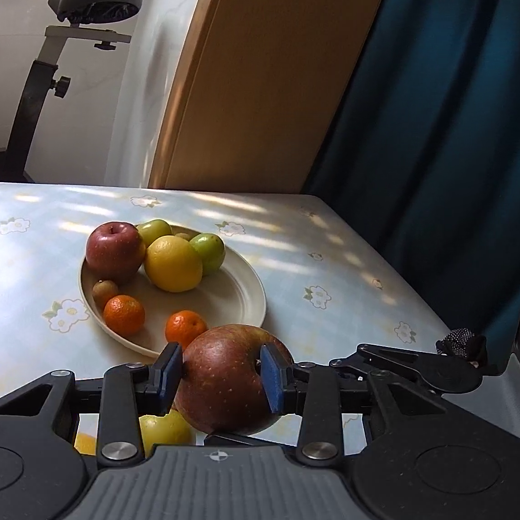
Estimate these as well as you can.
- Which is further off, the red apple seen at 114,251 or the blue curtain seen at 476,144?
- The blue curtain
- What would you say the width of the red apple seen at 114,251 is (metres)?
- 0.059 m
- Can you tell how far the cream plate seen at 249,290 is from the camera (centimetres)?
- 38.3 cm
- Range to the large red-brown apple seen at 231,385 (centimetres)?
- 14.4 cm
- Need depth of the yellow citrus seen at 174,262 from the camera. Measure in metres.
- 0.331 m
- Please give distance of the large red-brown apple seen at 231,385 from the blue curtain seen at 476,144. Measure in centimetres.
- 60.9 cm
